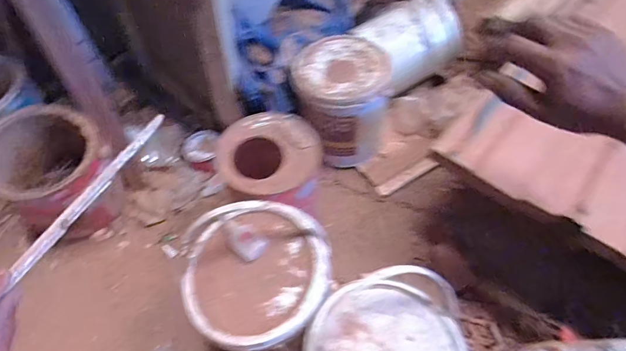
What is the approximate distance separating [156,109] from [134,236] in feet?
1.082

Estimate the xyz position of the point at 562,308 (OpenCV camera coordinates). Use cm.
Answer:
(38.9, 20.8, 61.0)

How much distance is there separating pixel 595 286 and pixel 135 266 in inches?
29.24

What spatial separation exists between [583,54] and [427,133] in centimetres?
52.7

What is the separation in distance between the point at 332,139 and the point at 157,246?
391 millimetres

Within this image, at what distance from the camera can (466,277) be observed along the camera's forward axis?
0.693 metres

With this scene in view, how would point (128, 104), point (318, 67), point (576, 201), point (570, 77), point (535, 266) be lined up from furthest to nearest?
1. point (128, 104)
2. point (318, 67)
3. point (535, 266)
4. point (576, 201)
5. point (570, 77)

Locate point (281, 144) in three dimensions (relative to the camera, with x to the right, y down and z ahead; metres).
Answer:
(-0.048, -0.047, 0.581)

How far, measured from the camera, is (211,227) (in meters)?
0.539

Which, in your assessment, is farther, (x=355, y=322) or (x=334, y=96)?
(x=334, y=96)

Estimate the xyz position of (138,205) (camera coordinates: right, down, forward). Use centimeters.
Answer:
(-35.3, 6.1, 77.7)

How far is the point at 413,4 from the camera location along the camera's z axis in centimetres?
87.7

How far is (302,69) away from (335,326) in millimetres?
473

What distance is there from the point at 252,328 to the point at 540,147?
43.5 centimetres

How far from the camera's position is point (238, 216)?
1.768 ft

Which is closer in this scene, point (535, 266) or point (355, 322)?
point (355, 322)

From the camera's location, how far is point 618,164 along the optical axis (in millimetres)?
507

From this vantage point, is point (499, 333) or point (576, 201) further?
point (499, 333)

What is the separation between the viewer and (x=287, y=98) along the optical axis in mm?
749

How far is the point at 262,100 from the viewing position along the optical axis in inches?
27.59

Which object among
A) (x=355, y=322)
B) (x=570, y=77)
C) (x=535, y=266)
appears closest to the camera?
(x=570, y=77)

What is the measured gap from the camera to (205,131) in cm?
81.5

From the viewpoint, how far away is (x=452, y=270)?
2.291ft
